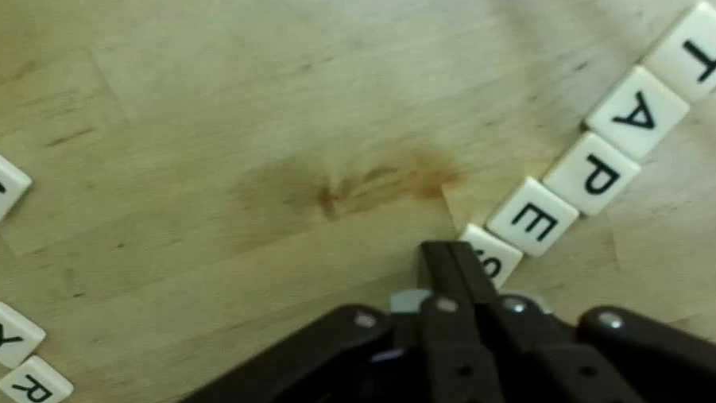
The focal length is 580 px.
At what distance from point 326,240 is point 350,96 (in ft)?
0.145

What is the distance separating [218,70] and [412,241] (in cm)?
7.3

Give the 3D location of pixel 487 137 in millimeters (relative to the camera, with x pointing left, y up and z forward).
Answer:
(-35, 17, 161)

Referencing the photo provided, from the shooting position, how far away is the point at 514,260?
175 millimetres

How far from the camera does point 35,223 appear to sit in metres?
0.173

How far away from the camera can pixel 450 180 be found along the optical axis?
0.166 meters

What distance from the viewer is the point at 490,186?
16.7 cm

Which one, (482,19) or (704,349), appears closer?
(704,349)

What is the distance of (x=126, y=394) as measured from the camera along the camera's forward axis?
200mm

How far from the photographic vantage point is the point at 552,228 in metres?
0.168

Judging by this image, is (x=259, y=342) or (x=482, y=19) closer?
(x=482, y=19)

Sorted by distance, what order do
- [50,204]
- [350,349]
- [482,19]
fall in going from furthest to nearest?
[50,204] → [482,19] → [350,349]

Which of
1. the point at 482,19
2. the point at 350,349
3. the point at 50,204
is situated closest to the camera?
the point at 350,349

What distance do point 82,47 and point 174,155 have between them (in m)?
0.036

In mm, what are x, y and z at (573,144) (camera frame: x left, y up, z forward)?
(-58, 15, 161)

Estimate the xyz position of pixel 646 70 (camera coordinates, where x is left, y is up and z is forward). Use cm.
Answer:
(-7.2, 3.3, 15.1)

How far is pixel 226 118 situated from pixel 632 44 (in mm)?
106

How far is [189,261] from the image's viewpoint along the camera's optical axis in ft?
0.584

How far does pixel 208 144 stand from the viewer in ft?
0.531

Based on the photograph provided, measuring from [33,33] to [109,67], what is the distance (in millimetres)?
20

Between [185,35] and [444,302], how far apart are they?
0.093m

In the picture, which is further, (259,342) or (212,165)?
(259,342)

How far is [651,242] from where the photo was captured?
0.568 feet
